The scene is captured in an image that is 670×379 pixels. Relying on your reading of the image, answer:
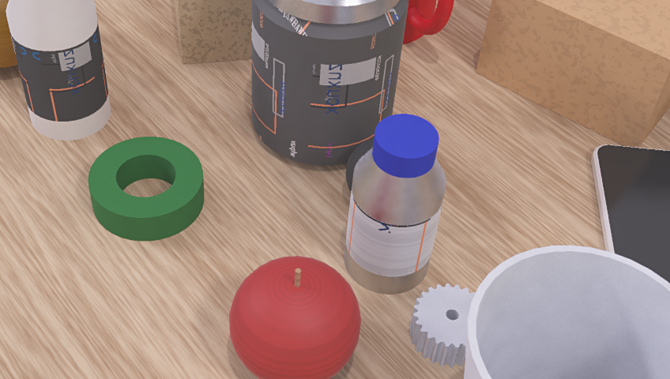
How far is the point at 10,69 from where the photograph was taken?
1.920ft

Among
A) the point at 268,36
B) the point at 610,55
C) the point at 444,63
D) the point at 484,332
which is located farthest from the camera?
the point at 444,63

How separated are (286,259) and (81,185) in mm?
155

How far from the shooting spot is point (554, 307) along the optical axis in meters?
0.391

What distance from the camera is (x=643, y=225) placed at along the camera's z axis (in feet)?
1.698

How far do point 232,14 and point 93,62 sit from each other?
0.326 ft

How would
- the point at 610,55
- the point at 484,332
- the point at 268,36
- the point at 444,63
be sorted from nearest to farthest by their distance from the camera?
the point at 484,332, the point at 268,36, the point at 610,55, the point at 444,63

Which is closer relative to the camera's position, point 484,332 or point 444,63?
point 484,332

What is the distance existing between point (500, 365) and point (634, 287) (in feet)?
0.229

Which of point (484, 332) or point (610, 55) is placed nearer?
point (484, 332)

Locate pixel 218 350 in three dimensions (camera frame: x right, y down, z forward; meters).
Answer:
(-0.057, 0.078, 0.454)

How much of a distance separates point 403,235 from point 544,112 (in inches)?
7.34

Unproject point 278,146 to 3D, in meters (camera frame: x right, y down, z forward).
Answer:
(-0.033, -0.025, 0.536)

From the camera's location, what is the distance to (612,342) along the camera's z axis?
1.281 feet

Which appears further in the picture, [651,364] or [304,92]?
[304,92]

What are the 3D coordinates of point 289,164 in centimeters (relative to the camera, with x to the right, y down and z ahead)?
(-2.7, -1.5, 54.4)

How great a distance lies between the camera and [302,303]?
1.338 ft

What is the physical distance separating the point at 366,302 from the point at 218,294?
0.249 ft

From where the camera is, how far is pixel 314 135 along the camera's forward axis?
0.519 meters

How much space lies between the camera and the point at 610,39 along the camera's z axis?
1.755 feet

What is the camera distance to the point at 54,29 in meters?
0.489

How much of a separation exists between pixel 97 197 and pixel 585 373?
0.261 metres

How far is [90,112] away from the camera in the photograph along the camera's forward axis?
1.767ft
